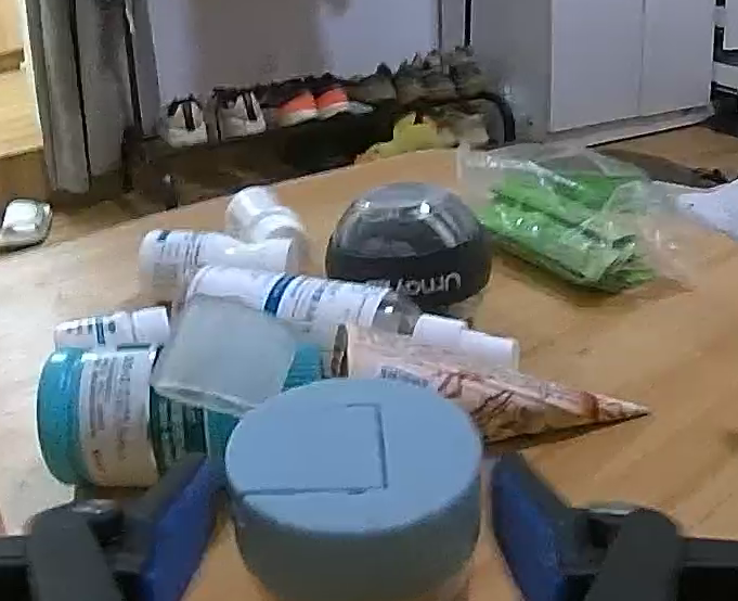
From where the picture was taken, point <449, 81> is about 219 cm away.
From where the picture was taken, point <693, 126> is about 252 cm away.
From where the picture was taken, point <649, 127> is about 239 cm away.
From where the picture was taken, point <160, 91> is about 204 cm away.
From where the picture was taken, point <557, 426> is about 28 cm away.
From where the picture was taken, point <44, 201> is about 201 cm away.
